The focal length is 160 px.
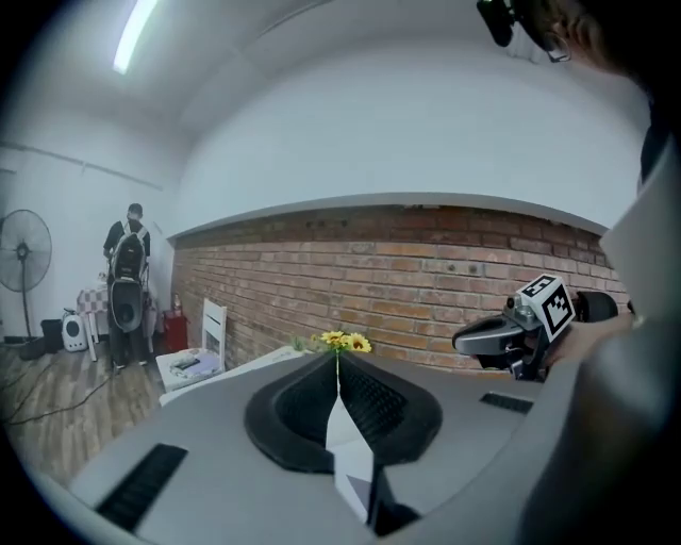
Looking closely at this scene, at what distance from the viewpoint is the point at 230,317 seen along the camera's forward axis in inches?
39.58

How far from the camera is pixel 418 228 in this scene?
0.590m

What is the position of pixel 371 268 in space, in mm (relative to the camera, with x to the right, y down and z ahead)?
(140, -19, 654)

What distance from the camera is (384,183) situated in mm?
513

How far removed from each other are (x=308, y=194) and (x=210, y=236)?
118.9cm

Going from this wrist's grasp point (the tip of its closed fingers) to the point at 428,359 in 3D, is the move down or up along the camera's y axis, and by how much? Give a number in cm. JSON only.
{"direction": "down", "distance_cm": 28.4}

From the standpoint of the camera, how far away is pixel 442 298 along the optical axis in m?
0.541

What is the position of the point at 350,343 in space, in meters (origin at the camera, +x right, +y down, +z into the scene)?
(0.045, 0.252, 0.548)

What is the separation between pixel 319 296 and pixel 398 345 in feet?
1.322

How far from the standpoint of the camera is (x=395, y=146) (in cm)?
50.2

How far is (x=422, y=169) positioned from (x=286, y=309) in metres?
0.860

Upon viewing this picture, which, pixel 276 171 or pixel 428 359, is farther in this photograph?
pixel 276 171

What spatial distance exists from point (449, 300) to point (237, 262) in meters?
1.223

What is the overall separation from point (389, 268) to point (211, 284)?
1386 mm

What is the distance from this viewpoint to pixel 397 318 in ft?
1.967

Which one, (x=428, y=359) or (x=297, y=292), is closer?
(x=428, y=359)

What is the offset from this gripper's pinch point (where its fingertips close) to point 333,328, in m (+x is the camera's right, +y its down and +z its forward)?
(-0.028, 0.195, 0.589)

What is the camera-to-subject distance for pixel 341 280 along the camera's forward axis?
0.703m

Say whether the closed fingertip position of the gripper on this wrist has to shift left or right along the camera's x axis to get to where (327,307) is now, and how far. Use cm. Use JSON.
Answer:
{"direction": "left", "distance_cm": 5.8}

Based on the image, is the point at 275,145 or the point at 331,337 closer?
the point at 331,337

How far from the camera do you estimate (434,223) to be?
56.6 centimetres

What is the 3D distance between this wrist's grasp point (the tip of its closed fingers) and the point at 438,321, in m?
0.583

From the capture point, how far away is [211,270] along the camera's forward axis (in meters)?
1.159

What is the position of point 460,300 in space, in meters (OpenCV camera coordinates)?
(0.458, 0.103, 0.513)

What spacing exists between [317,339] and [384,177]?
2.184 feet
